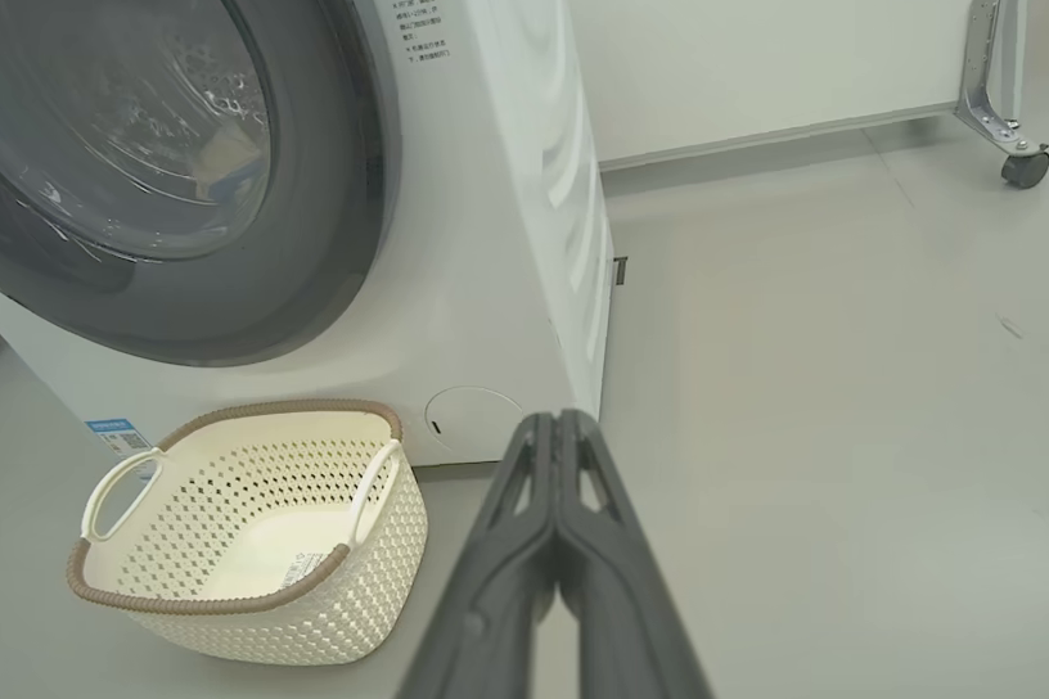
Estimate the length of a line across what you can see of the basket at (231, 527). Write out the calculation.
Actual size ≈ 30.8 cm
Edges: (82, 519), (424, 538)
Apparent size = √((424 - 82)² + (538 - 519)²) = 343 px
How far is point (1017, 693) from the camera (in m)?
0.430
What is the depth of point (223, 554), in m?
0.682
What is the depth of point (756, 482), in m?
0.619
